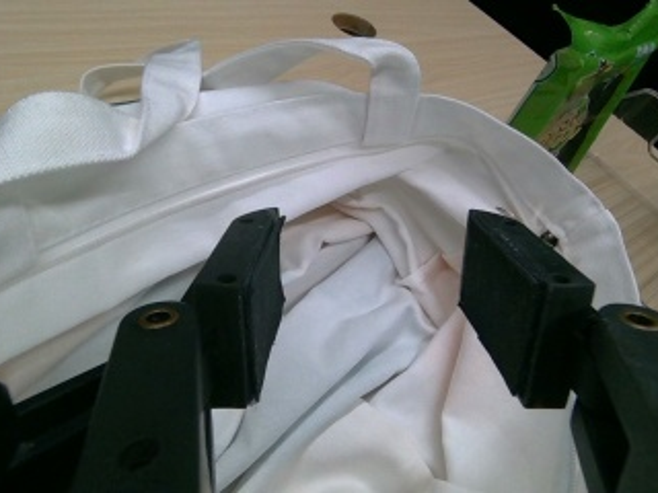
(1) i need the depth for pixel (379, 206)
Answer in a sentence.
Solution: Along the camera's viewing axis, pixel (379, 206) is 10.0 in out.
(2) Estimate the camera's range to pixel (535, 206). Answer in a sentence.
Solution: Pixel (535, 206) sits 8.7 in from the camera.
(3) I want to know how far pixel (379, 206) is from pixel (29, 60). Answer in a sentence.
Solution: The distance from pixel (379, 206) to pixel (29, 60) is 10.0 in.
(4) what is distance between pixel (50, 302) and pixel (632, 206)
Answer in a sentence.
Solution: Measured in 3D, the distance from pixel (50, 302) to pixel (632, 206) is 18.0 in.
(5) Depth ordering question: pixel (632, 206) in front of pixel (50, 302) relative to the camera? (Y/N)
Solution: N.
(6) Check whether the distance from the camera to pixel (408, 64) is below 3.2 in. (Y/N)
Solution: N.
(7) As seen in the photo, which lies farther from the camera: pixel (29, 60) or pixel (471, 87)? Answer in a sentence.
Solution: Comparing pixel (471, 87) and pixel (29, 60), the more distant object is pixel (471, 87).
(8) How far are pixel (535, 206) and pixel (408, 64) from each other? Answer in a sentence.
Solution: In the real scene, pixel (535, 206) and pixel (408, 64) are separated by 3.8 in, point to point.
